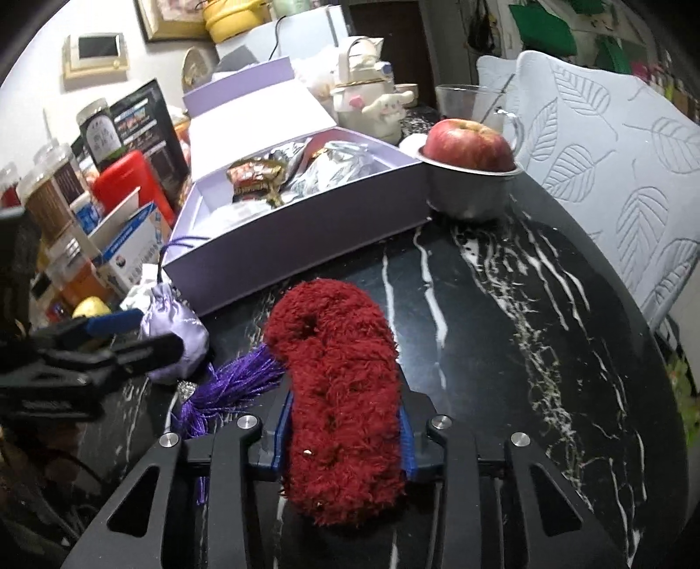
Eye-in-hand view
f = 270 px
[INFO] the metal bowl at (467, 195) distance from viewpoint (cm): 18.3
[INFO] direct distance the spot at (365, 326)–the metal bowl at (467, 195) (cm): 14.7
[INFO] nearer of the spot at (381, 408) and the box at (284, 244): spot at (381, 408)
